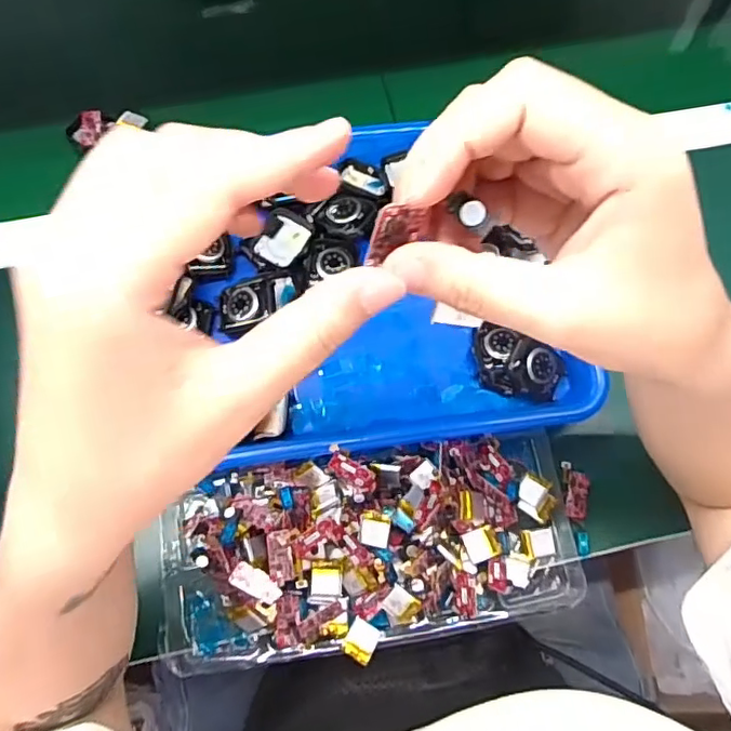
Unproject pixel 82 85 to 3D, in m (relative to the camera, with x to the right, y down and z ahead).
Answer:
(-0.776, -0.767, 1.684)

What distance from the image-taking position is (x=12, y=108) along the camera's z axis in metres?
1.581

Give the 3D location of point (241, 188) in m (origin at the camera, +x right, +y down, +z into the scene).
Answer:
(-0.031, -0.044, 0.154)

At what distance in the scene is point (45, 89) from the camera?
5.371ft

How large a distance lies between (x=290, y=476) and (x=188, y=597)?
98mm

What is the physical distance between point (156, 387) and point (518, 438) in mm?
314

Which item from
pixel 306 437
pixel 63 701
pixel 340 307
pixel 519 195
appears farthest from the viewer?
pixel 306 437

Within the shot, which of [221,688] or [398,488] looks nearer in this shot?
[398,488]

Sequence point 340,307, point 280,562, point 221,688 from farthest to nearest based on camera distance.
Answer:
point 221,688, point 280,562, point 340,307

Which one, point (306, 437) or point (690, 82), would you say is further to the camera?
point (690, 82)

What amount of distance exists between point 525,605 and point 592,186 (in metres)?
0.296

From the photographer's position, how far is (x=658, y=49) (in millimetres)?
1014

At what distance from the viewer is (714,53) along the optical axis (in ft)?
3.401

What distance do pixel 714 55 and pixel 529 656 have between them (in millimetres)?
1042

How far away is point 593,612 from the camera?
0.581 m

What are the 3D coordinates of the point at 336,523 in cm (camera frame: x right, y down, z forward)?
(-1.8, 9.7, 37.6)

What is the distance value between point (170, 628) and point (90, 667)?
0.101 m

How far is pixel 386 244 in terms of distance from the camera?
189 mm

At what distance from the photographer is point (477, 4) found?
186.2cm

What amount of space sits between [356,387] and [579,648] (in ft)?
1.142

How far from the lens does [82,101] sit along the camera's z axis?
1.702 metres

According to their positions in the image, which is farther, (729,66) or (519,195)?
(729,66)

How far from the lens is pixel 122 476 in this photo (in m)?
0.165
